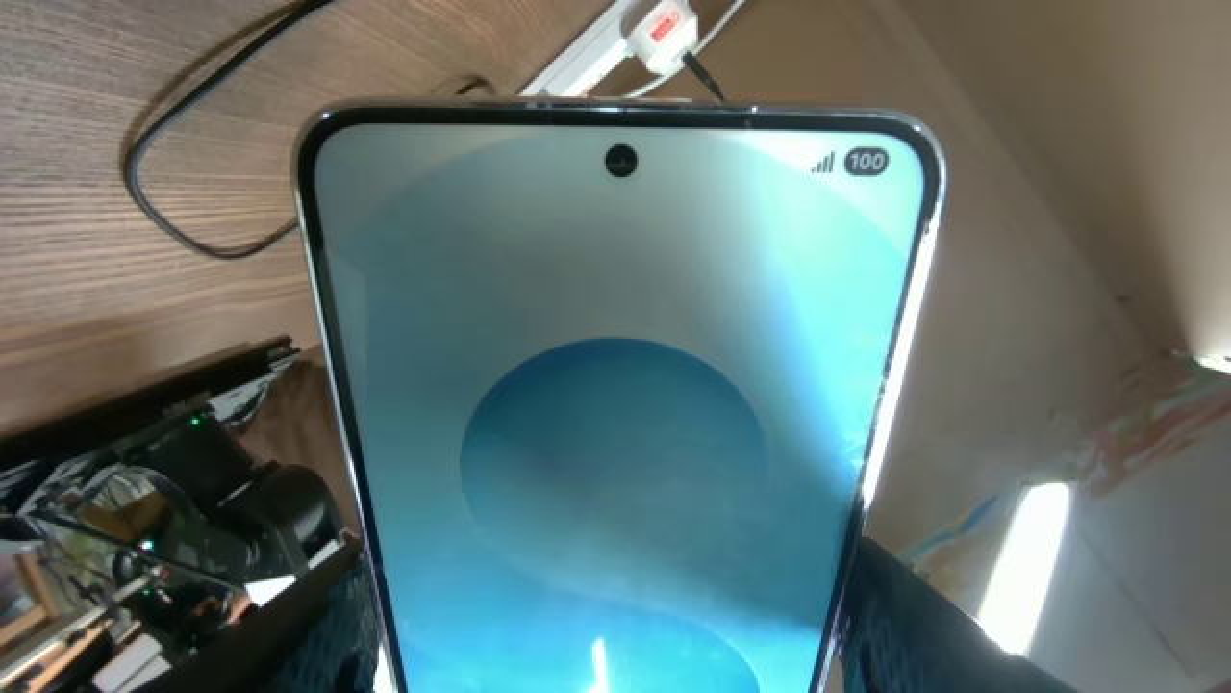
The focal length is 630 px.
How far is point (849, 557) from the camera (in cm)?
8.8
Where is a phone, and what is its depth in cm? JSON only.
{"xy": [618, 276], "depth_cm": 7.1}
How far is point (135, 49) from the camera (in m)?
0.197
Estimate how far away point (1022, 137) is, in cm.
76.5
